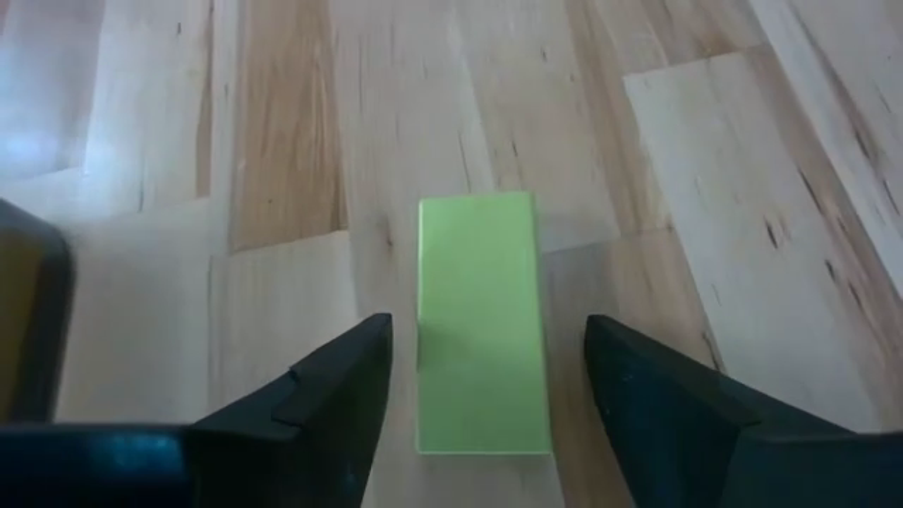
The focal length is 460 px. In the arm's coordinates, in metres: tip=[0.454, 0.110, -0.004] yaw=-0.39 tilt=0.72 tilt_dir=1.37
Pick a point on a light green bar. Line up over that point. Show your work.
Light green bar: pixel (480, 325)
Going straight down, the gripper lands at: (497, 337)
Error right in the picture ≈ -0.003 m
Error up in the picture ≈ 0.001 m
Picture right, in the arm's axes = (cos(yaw), sin(yaw)) = (cos(-0.39), sin(-0.39)) = (0.925, -0.380)
Picture up, in the arm's axes = (-sin(yaw), cos(yaw)) = (0.380, 0.925)
Move = error right × picture right + error up × picture up = -0.003 × (0.925, -0.380) + 0.001 × (0.380, 0.925) = (-0.002, 0.002) m
Goal = tip + move = (0.454, 0.110) + (-0.002, 0.002) = (0.452, 0.112) m
Distance to move = √((-0.002)² + 0.002²) = 0.003 m
Lined up before moving (within 0.02 m)? 0.003 < 0.02, so yes
